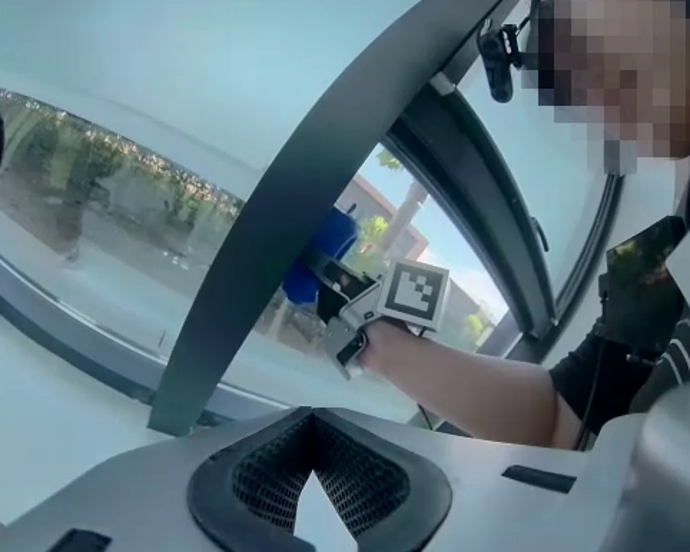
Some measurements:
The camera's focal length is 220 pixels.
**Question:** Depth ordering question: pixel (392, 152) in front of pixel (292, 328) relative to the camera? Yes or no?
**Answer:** Yes.

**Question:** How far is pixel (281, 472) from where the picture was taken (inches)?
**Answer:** Around 2.6in.

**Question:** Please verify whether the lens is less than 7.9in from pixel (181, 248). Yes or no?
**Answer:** No.

